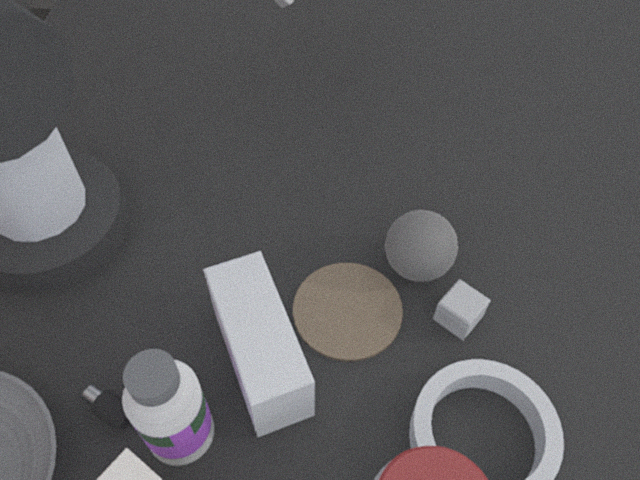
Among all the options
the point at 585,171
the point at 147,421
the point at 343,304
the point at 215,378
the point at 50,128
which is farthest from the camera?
the point at 585,171

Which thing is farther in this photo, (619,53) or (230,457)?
(619,53)

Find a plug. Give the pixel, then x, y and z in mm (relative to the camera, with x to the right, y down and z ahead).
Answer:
[106,406], at (-146, 114, 429)

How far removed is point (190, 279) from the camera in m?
0.51

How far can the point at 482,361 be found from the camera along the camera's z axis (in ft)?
1.46

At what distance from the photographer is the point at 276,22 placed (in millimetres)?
704

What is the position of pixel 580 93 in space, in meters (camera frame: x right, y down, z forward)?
(0.267, -0.150, 0.642)

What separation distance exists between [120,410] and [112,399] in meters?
0.01

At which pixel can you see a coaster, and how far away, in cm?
[347,312], 49.0 cm

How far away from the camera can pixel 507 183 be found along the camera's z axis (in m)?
0.57

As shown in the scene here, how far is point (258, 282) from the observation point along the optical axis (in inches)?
17.17

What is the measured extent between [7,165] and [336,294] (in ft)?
0.83

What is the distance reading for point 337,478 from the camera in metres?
0.42

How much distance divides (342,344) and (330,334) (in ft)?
0.04

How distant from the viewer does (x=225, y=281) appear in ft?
1.43

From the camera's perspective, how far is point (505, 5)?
726 millimetres

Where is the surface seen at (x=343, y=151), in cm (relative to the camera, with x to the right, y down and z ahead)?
(2.2, -8.4, 59.3)

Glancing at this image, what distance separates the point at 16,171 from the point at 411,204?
1.038 feet

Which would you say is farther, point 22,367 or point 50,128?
point 22,367
